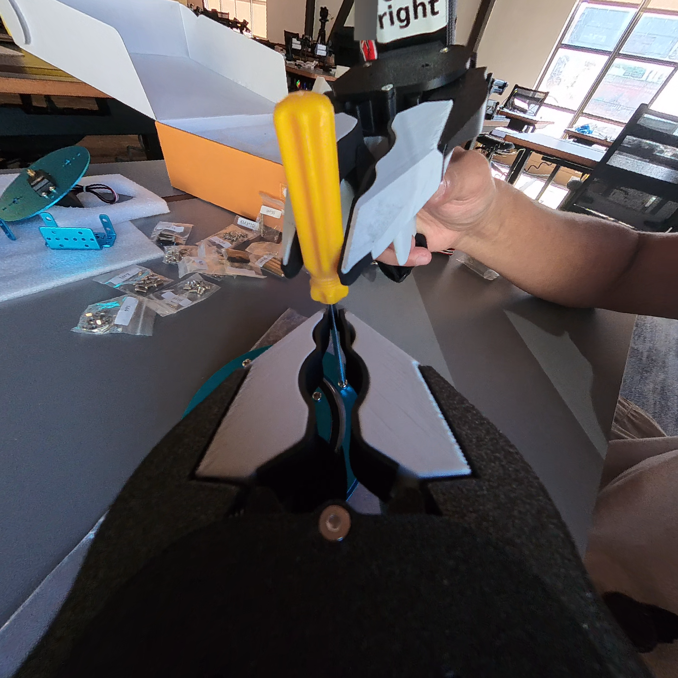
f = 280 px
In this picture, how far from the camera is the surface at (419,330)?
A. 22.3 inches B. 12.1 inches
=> B.
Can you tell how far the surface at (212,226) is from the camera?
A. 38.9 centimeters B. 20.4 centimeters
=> A.
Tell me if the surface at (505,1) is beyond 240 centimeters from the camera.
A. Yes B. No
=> A.
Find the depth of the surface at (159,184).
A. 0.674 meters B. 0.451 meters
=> B.
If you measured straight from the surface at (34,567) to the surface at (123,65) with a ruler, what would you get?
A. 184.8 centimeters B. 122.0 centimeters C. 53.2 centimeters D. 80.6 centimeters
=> C.
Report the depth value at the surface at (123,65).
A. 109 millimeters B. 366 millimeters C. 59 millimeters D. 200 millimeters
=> B.
